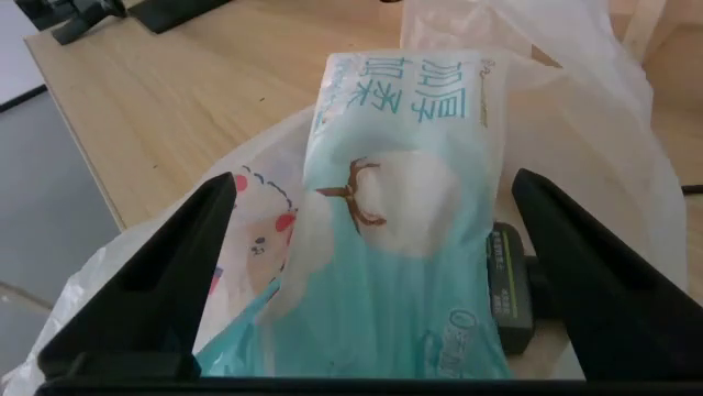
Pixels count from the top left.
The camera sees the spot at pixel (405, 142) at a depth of 0.144m.
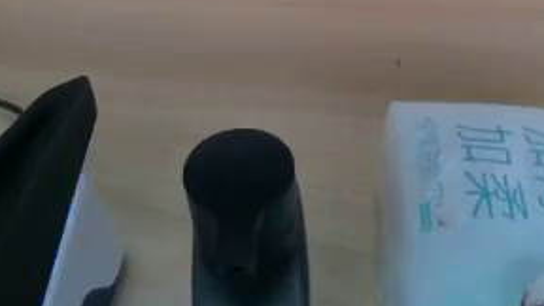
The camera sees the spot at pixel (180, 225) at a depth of 0.328m.
